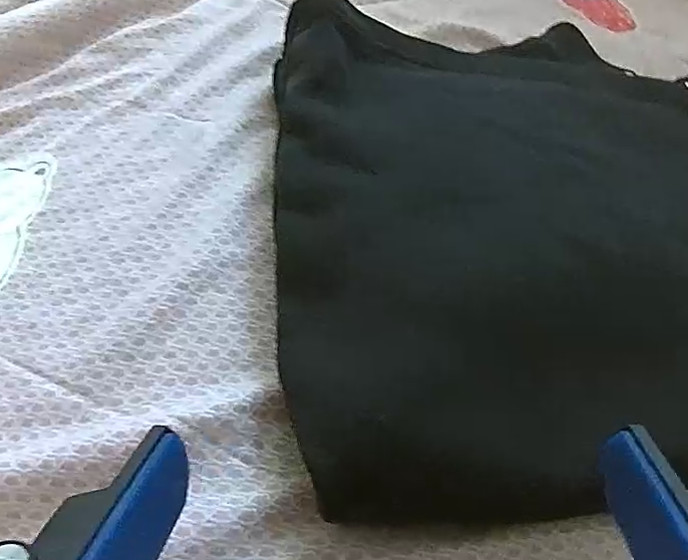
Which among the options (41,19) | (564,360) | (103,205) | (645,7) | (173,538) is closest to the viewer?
(173,538)

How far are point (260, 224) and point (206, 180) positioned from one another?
0.101ft

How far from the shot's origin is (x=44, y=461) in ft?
0.45

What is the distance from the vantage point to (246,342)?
17.5 centimetres

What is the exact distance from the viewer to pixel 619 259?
0.587 feet

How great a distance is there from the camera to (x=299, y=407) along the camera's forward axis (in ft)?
0.48

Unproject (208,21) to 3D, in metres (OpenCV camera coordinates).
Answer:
(-0.073, -0.135, 0.299)

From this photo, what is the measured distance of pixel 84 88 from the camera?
26.0 cm

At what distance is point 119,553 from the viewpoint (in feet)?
0.27

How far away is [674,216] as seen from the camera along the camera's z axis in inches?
8.22

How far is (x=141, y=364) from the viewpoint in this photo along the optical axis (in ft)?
0.55

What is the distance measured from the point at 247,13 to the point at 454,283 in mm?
215

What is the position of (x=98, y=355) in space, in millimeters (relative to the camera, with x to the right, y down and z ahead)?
(-71, 22, 168)

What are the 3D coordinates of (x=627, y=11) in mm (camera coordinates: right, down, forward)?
(201, -195, 382)

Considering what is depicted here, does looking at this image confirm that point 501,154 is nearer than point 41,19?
Yes

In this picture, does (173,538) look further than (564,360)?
No

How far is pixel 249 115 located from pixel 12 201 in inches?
4.07

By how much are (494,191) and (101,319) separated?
0.14m

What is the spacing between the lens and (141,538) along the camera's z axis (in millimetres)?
91

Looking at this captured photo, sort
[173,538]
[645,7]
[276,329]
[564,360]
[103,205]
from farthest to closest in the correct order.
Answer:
1. [645,7]
2. [103,205]
3. [276,329]
4. [564,360]
5. [173,538]

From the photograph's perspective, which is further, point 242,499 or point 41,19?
point 41,19

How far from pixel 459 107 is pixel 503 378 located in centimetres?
12.5

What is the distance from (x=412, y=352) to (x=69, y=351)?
0.328ft
